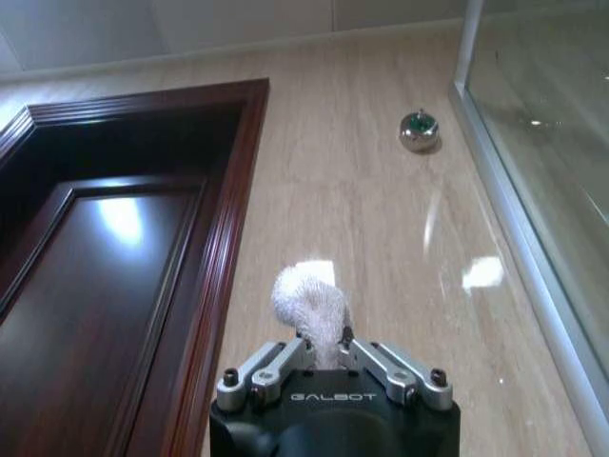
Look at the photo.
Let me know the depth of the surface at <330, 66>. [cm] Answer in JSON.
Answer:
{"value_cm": 98.5}
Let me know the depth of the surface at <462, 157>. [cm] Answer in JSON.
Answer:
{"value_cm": 69.3}
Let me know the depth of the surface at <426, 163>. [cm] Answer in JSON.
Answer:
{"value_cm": 69.5}
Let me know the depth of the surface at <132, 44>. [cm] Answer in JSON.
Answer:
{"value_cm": 111.8}
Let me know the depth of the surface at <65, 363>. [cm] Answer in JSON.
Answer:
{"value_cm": 64.2}
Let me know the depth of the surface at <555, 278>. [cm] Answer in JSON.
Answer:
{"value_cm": 46.5}
